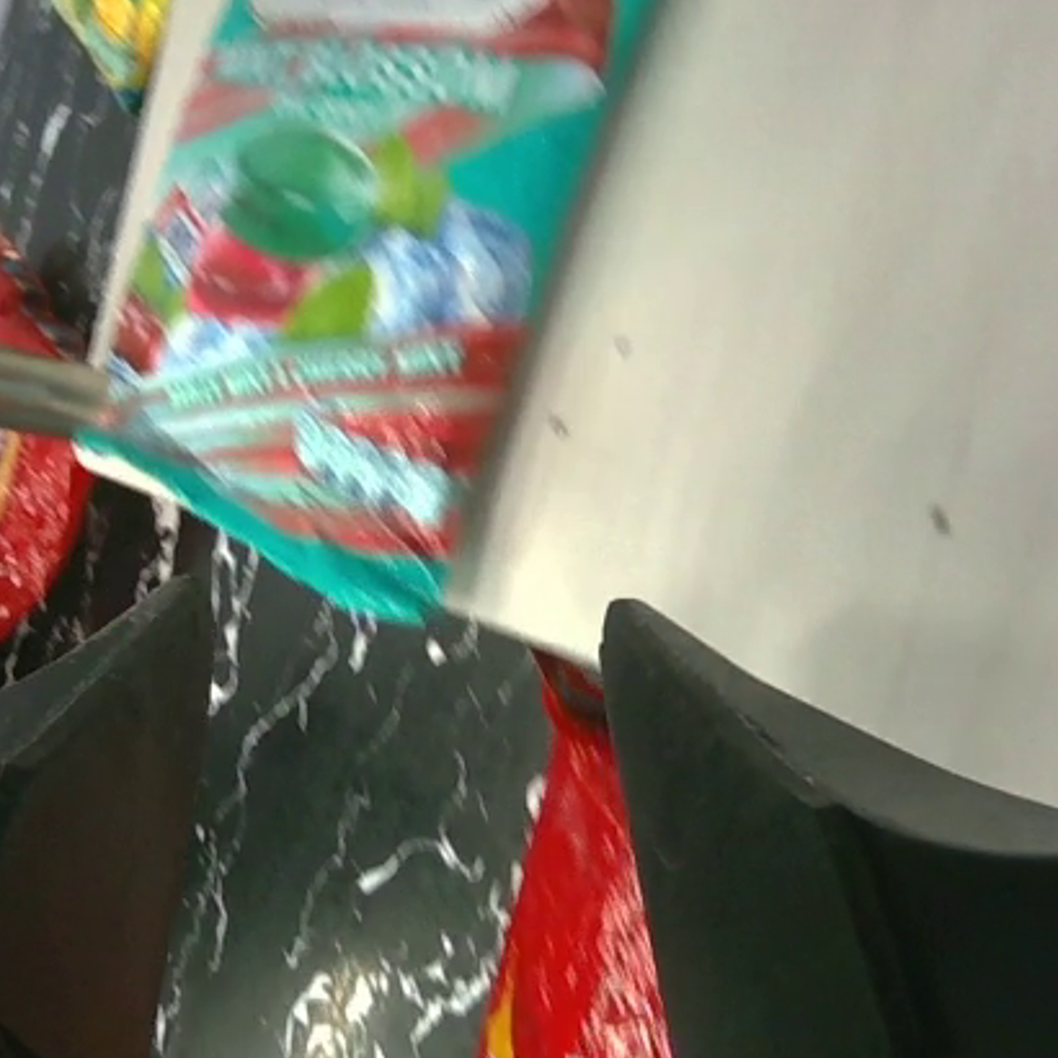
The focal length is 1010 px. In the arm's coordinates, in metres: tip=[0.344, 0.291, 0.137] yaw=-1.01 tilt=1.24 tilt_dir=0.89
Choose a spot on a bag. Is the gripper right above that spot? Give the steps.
Bag: at (347, 243)
Where the gripper would land: (611, 643)
Gap right in the image ≈ -0.041 m
Gap up in the image ≈ 0.086 m
Image right, in the arm's axes = (cos(yaw), sin(yaw)) = (cos(-1.01), sin(-1.01)) = (0.532, -0.847)
Image up, in the arm's axes = (-sin(yaw), cos(yaw)) = (0.847, 0.532)
Move = gap right * image right + gap up * image up = -0.041 * (0.532, -0.847) + 0.086 * (0.847, 0.532) = (0.051, 0.080) m
New position = tip + move = (0.344, 0.291) + (0.051, 0.080) = (0.395, 0.371) m
Length of the move = sqrt(0.051^2 + 0.080^2) = 0.095 m
Lined up (within 0.02 m)? 0.095 >= 0.02, so no
